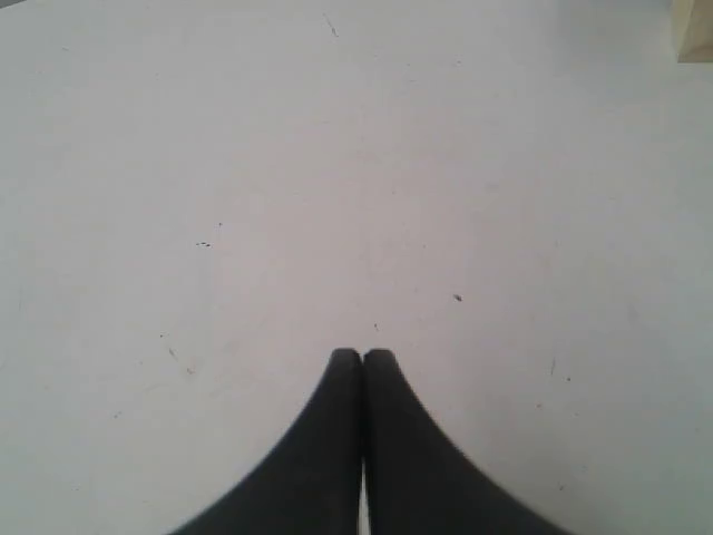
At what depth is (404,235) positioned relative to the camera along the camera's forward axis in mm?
307

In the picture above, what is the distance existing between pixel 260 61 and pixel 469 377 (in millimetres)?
317

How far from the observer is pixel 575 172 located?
12.43 inches

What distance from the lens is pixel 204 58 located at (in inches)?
18.17

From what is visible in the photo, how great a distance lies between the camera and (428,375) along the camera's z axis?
24.7cm

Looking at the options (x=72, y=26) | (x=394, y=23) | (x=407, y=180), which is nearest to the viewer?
(x=407, y=180)

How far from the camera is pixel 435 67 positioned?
15.87 inches

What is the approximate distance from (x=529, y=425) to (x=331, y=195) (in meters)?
0.177

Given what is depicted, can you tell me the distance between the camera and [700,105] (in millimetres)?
332

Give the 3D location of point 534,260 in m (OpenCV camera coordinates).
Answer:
(0.092, 0.009, 0.280)

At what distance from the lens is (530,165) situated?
1.067 ft

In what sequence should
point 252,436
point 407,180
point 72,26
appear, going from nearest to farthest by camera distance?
point 252,436 → point 407,180 → point 72,26

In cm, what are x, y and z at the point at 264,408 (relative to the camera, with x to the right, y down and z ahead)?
(-4.1, 7.6, 25.2)

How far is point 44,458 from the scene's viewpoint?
25.8cm

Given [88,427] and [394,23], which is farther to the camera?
[394,23]

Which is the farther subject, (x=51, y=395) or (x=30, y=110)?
(x=30, y=110)

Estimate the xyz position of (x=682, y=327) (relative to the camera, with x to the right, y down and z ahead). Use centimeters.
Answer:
(14.3, 3.7, 24.1)

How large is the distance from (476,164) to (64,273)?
25.9 centimetres

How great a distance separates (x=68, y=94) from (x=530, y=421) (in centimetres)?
43.3

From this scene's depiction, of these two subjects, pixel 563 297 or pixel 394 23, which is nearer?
pixel 563 297

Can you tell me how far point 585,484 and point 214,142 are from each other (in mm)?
310

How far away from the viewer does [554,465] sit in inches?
8.34

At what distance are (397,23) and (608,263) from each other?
10.65 inches
